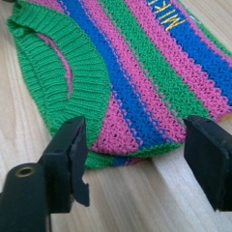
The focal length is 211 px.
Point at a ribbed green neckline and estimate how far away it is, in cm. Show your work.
Pixel: (60, 73)
Opposite edges: (27, 86), (97, 52)
Size in pixels = sqrt((97 - 27)^2 + (86 - 52)^2) = 78 px
Actual size ≈ 5.2 cm
Depth = focal length * actual size / size in pixels = 211 * 5.2 / 78 = 14.1 cm
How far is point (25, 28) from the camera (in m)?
0.160
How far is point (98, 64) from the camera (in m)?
0.135
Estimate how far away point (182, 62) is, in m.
0.138
